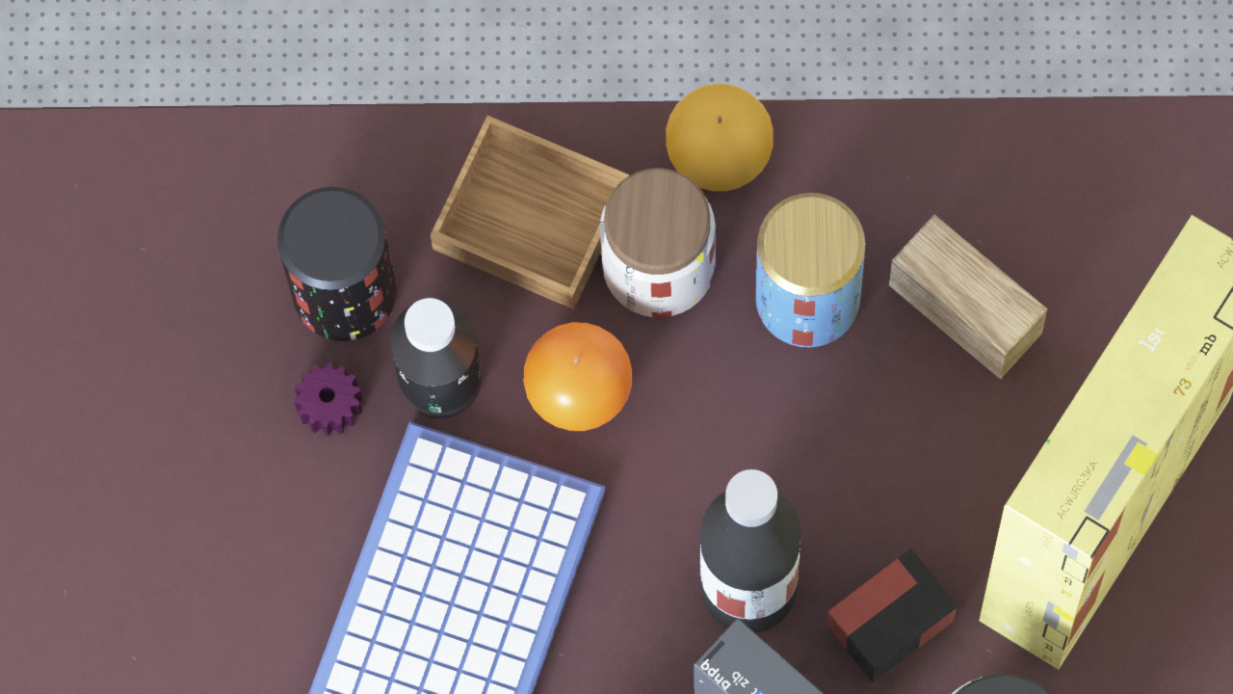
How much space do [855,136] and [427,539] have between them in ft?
1.250

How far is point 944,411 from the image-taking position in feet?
10.498

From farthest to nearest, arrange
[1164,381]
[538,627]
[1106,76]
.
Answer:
[1106,76]
[538,627]
[1164,381]

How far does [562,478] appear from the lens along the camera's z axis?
10.427 feet

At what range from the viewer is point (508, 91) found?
4.232 m

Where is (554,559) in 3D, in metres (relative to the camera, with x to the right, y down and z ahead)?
(-0.039, 0.132, 3.161)

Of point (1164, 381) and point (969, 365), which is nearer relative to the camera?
point (1164, 381)

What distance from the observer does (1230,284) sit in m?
2.915

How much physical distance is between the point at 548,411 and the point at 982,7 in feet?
3.885

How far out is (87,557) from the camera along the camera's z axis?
3.184 meters

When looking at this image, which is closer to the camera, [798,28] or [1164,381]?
[1164,381]

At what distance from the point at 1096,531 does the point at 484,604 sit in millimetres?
455

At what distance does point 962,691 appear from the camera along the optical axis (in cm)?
301.0

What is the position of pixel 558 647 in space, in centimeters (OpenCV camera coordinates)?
(-3.6, 18.7, 316.3)

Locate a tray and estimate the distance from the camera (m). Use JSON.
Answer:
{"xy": [527, 212], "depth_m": 3.238}

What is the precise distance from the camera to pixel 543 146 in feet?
10.572

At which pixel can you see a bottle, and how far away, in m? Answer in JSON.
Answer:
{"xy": [749, 553], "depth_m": 3.005}

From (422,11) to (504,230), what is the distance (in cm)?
104.2

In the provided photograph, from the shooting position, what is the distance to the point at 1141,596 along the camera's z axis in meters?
3.165
